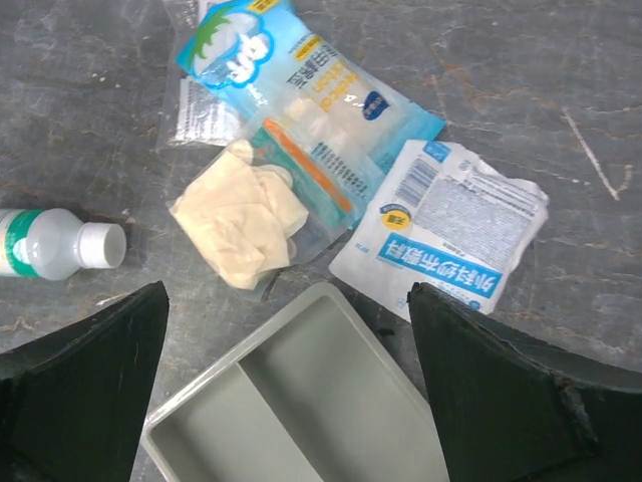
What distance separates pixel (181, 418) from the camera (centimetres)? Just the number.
27.1
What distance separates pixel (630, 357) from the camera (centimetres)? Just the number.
27.6
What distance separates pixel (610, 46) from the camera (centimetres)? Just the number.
30.6
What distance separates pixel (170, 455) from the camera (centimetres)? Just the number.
24.6
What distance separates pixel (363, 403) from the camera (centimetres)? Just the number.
27.3
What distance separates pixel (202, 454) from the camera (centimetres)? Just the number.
26.9
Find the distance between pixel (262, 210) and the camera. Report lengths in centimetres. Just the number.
28.0
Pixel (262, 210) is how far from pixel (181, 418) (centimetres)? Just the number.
14.3
